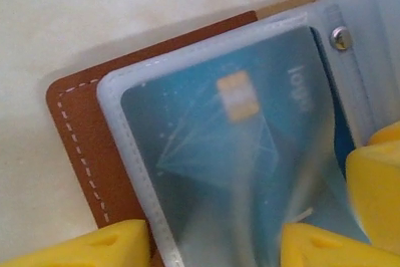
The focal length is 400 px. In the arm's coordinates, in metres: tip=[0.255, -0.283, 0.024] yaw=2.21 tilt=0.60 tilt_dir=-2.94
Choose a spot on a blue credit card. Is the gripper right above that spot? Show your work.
Blue credit card: at (228, 145)
Spot straight below the gripper: (214, 241)
Error right in the image ≈ 0.002 m
Error up in the image ≈ 0.023 m
Image right, in the arm's axes = (cos(yaw), sin(yaw)) = (cos(2.21), sin(2.21)) = (-0.597, 0.803)
Image up, in the arm's axes = (-sin(yaw), cos(yaw)) = (-0.803, -0.597)
Move = error right × image right + error up × image up = 0.002 × (-0.597, 0.803) + 0.023 × (-0.803, -0.597) = (-0.020, -0.012) m
Target = tip + move = (0.255, -0.283) + (-0.020, -0.012) = (0.235, -0.295) m
Length of the move = √((-0.020)² + (-0.012)²) = 0.023 m
Lined up (within 0.02 m)? 0.023 ≥ 0.02, so no
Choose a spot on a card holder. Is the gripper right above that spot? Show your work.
Card holder: at (82, 145)
Spot straight below the gripper: (214, 241)
Error right in the image ≈ -0.030 m
Error up in the image ≈ 0.023 m
Image right, in the arm's axes = (cos(yaw), sin(yaw)) = (cos(2.21), sin(2.21)) = (-0.597, 0.803)
Image up, in the arm's axes = (-sin(yaw), cos(yaw)) = (-0.803, -0.597)
Move = error right × image right + error up × image up = -0.030 × (-0.597, 0.803) + 0.023 × (-0.803, -0.597) = (-0.001, -0.038) m
Target = tip + move = (0.255, -0.283) + (-0.001, -0.038) = (0.254, -0.321) m
Length of the move = √((-0.001)² + (-0.038)²) = 0.038 m
Lined up (within 0.02 m)? 0.038 ≥ 0.02, so no
